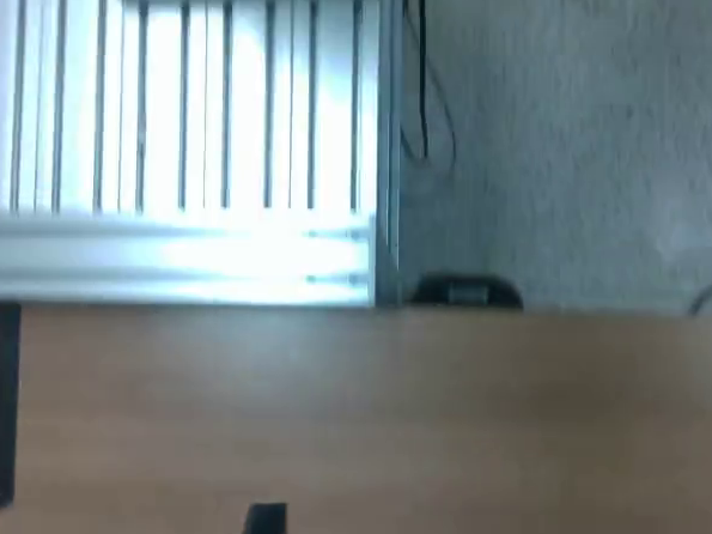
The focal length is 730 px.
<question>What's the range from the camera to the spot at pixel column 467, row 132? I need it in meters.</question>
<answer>Approximately 1.261 meters.</answer>
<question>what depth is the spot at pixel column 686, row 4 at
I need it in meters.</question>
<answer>Approximately 1.251 meters.</answer>
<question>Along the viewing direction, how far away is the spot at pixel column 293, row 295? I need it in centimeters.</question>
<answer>Approximately 49.3 centimeters.</answer>
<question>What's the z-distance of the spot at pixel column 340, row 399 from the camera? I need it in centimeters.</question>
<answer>Approximately 54.6 centimeters.</answer>
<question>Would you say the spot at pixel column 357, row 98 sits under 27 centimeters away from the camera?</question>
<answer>No.</answer>
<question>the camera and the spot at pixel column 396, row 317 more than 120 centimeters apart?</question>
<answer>No.</answer>
